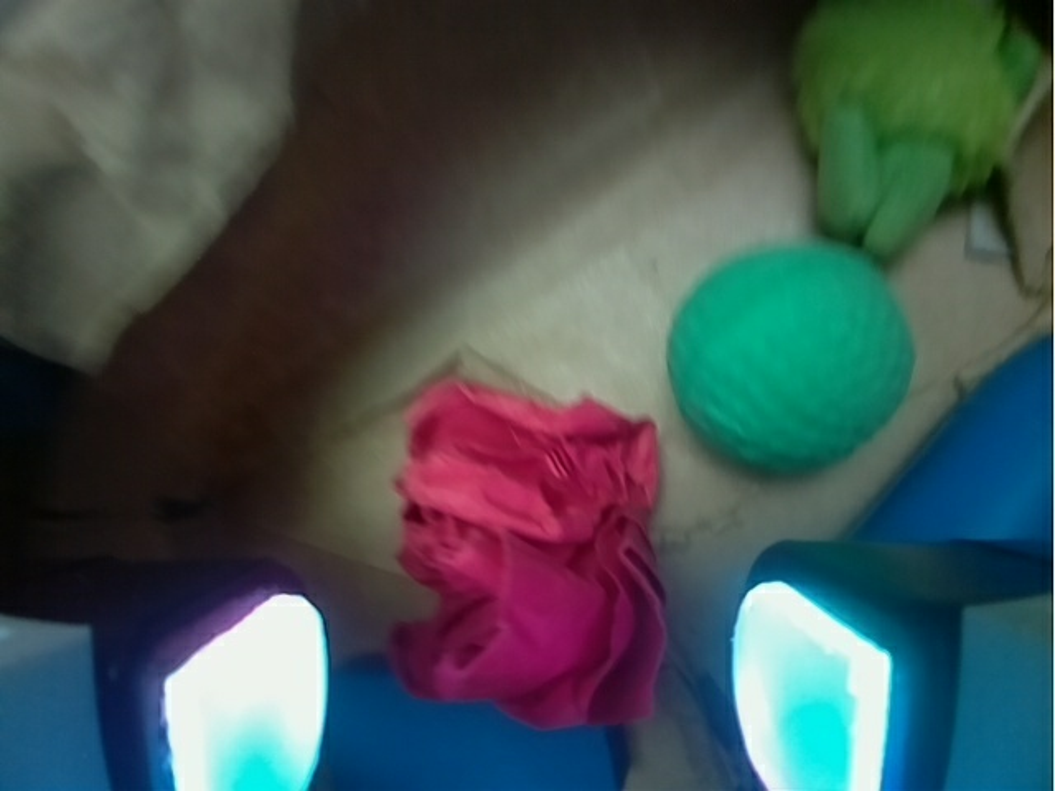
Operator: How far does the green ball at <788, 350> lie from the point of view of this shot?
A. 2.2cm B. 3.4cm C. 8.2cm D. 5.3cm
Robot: C
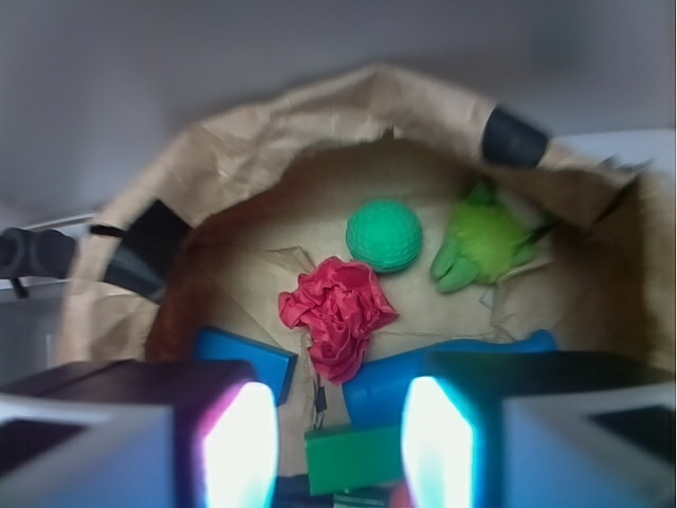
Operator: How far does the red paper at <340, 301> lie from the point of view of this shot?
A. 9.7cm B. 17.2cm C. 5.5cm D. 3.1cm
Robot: B
